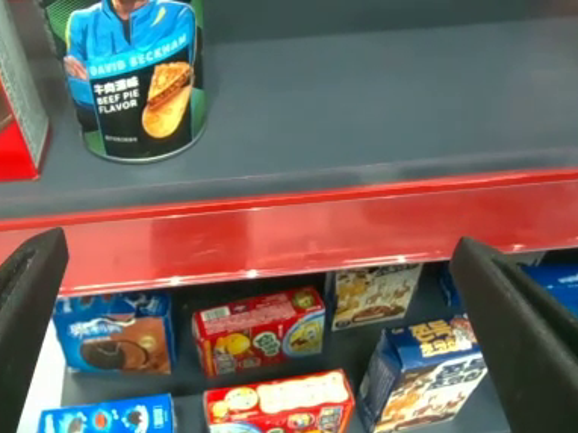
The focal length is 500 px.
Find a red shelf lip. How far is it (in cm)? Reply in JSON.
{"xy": [341, 226], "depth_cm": 23.8}
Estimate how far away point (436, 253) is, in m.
0.247
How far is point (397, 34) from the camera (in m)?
0.319
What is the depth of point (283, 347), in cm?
60.7
